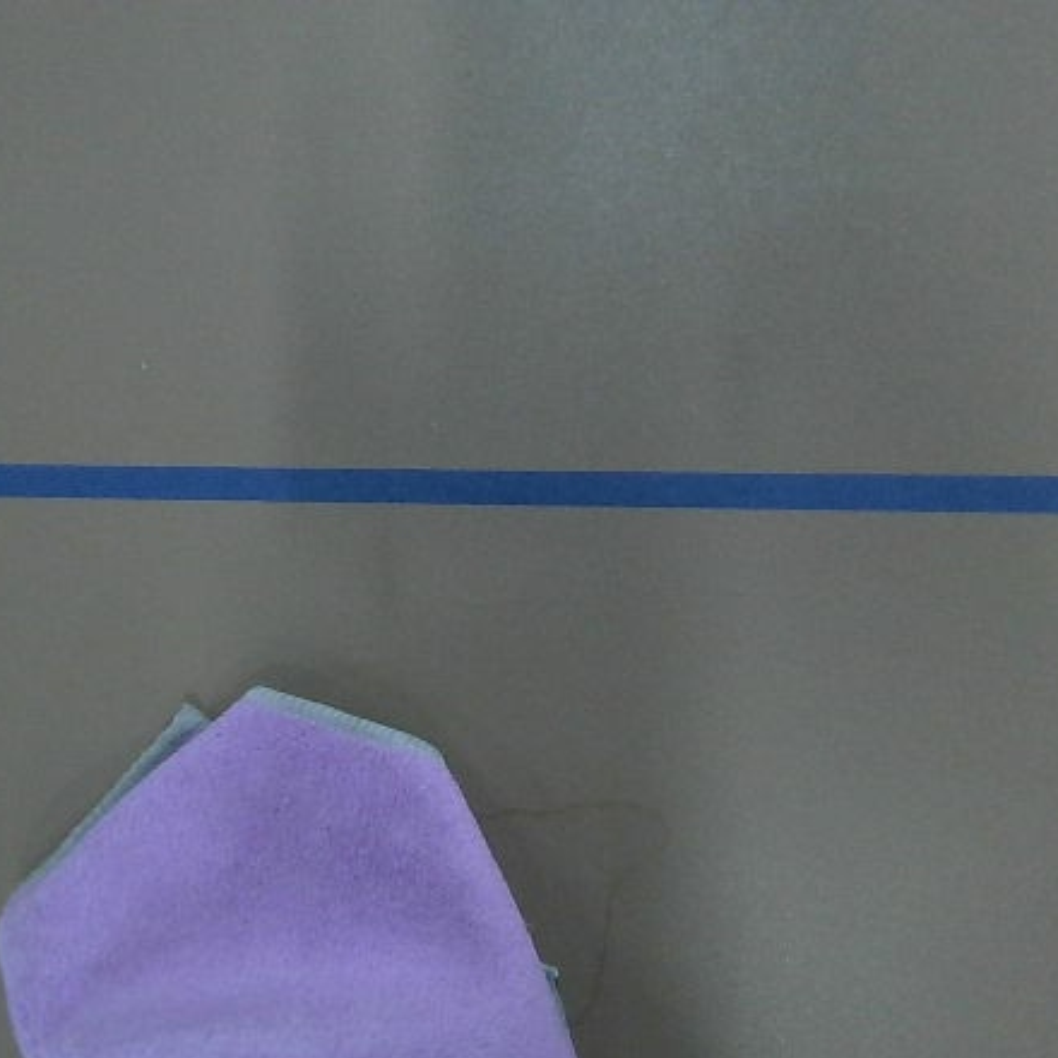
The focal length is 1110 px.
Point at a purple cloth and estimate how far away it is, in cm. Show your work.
Pixel: (280, 960)
Edges: (1, 922), (520, 922)
Span in pixels = 520 - 1 = 519 px
Actual span ≈ 14.7 cm
Distance from the camera = focal length · actual span / span in pixels = 1110 · 14.7 / 519 = 31.4 cm
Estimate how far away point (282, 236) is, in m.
0.33
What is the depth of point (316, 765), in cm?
31.4
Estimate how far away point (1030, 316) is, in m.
0.30
